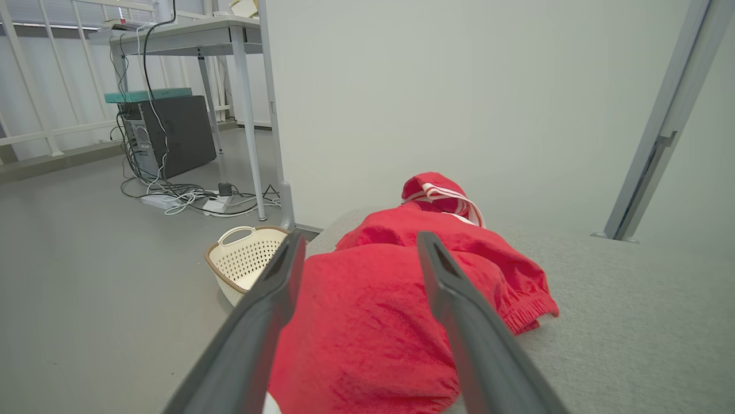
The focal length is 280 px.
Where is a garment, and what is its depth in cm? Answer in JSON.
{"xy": [390, 305], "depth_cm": 17.8}
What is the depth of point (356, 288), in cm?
18.5
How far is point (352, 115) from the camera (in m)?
0.819
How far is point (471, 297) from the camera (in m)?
0.072
